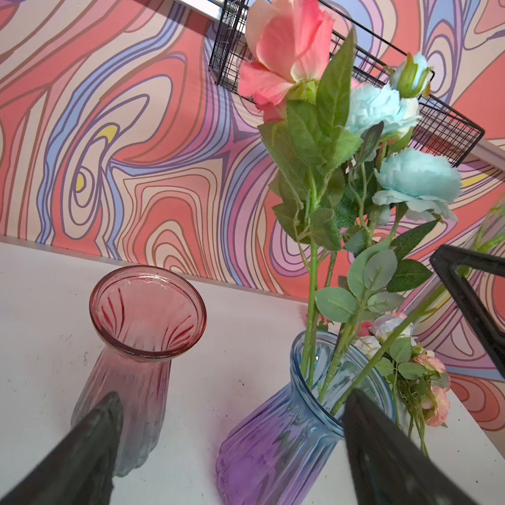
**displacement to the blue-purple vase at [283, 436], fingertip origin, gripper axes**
You'd move 0.054 metres right, 0.191 metres down and 0.108 metres forward.

